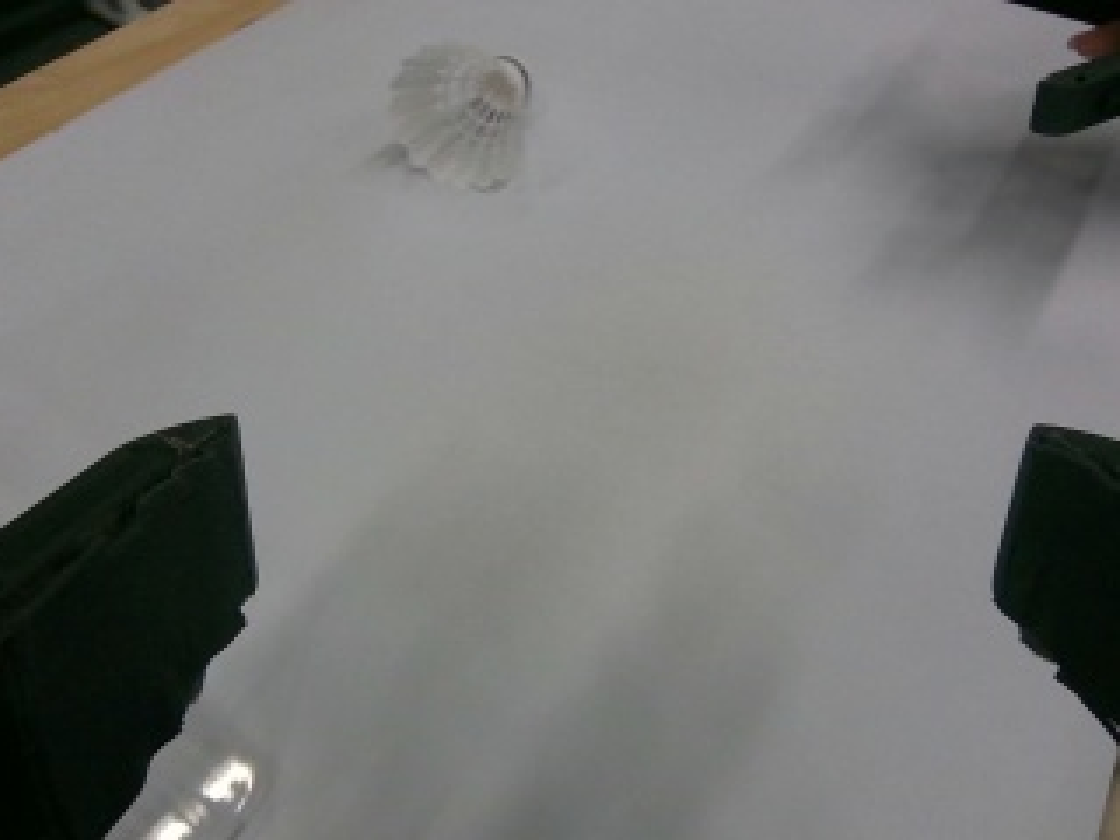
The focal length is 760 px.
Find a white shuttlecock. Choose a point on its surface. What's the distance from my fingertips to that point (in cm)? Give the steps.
Where the fingertips would meet: pixel (618, 471), depth ≈ 11.4 cm
White shuttlecock: pixel (463, 89), depth ≈ 36.5 cm
Forward = object depth − fingertip depth = 36.5 − 11.4 = 25.1 cm
Right of the fingertips ≈ -5.3 cm
Down from the fingertips ≈ -16.7 cm
Total distance = √(forward² + right² + down²) = √(25.1² + (-5.3)² + (-16.7)²) = 30.6 cm
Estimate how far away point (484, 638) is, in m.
0.229
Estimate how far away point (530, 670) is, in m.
0.224
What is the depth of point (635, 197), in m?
0.349
